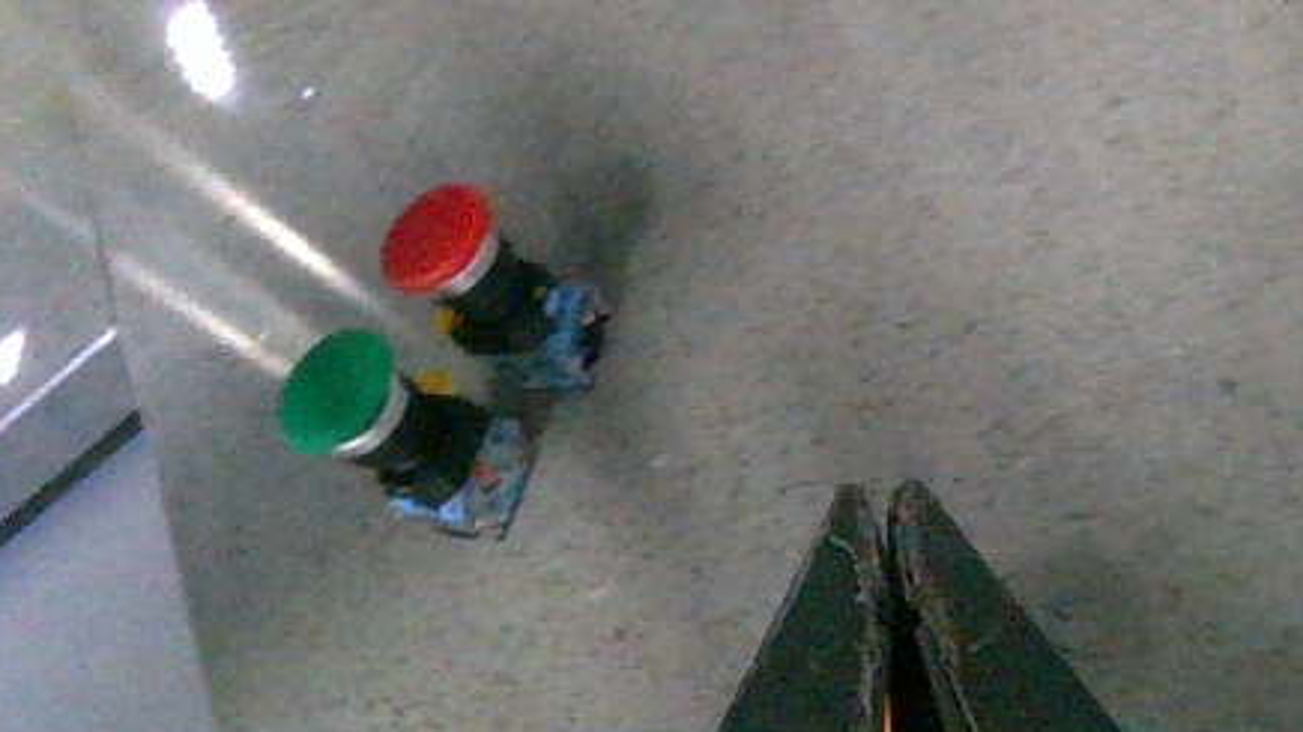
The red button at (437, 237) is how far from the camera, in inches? 14.2 in
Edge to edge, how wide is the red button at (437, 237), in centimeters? 3.9 cm
